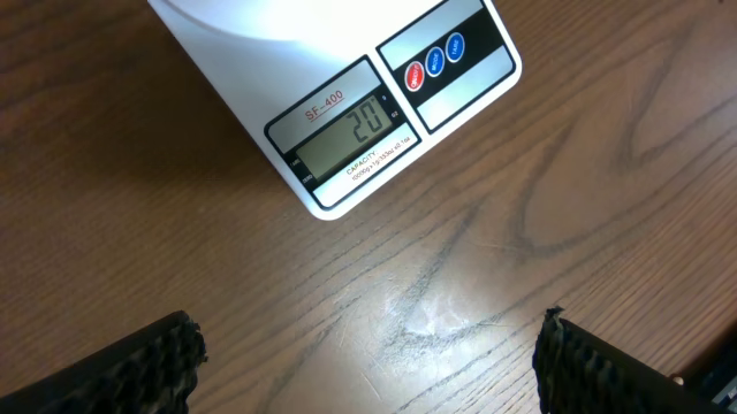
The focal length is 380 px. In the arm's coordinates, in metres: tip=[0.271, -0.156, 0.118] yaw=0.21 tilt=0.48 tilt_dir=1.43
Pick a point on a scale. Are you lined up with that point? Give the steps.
Scale: pixel (349, 79)
Spot straight below the gripper: (332, 262)
Error right in the image ≈ 0.006 m
Error up in the image ≈ 0.100 m
Image right, in the arm's axes = (cos(yaw), sin(yaw)) = (cos(0.21), sin(0.21)) = (0.978, 0.208)
Image up, in the arm's axes = (-sin(yaw), cos(yaw)) = (-0.208, 0.978)
Move = error right × image right + error up × image up = 0.006 × (0.978, 0.208) + 0.100 × (-0.208, 0.978) = (-0.015, 0.099) m
Goal = tip + move = (0.271, -0.156) + (-0.015, 0.099) = (0.256, -0.057) m
Distance to move = √((-0.015)² + 0.099²) = 0.100 m
Lined up (within 0.02 m)? 0.100 ≥ 0.02, so no
